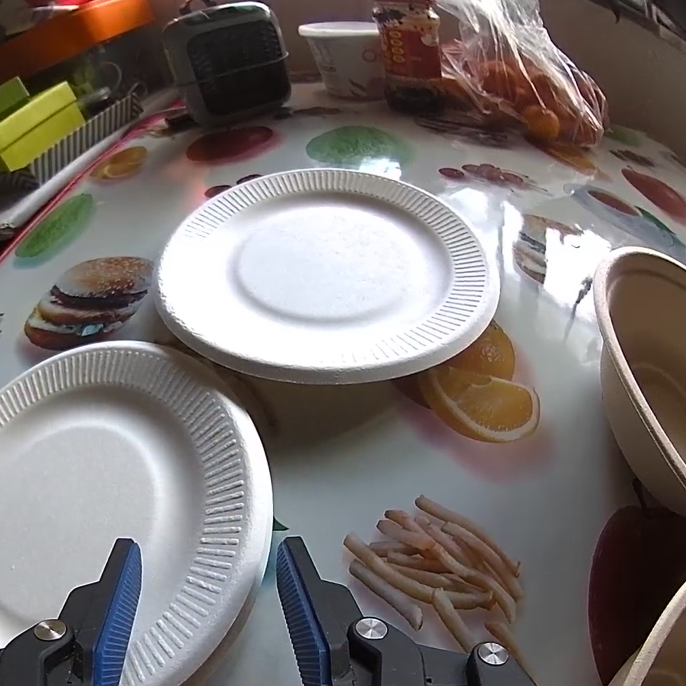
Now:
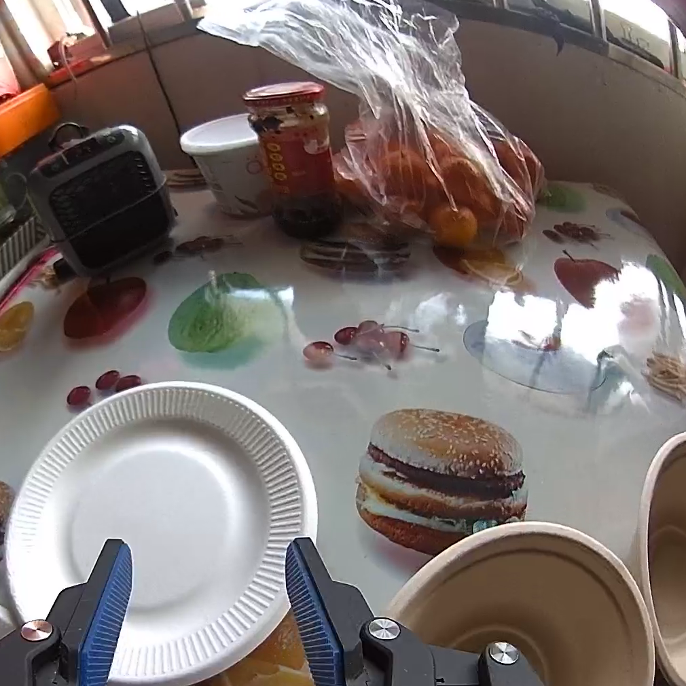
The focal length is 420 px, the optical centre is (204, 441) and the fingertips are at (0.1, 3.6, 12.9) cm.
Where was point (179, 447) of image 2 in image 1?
[346, 211]
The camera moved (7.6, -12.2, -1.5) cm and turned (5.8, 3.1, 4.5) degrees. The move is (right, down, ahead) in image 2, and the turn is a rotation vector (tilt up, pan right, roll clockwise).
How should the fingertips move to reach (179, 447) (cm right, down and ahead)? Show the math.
Same point in image 1: (346, 211)
Lens distortion: too large to triangulate
Depth ≈ 24.2 cm
Right of the camera = (x - centre x) · depth / focal length = (179 - 204) · 24.2 / 420 = -1.4 cm
Down from the camera = (y - centre y) · depth / focal length = (447 - 441) · 24.2 / 420 = 0.3 cm
From the fingertips = (right, down, depth) - fingertips = (-1.4, 0.3, 24.2) - (0.1, 3.6, 12.9) = (-1.5, -3.3, 11.3) cm
Is that point where the fingertips would close? no
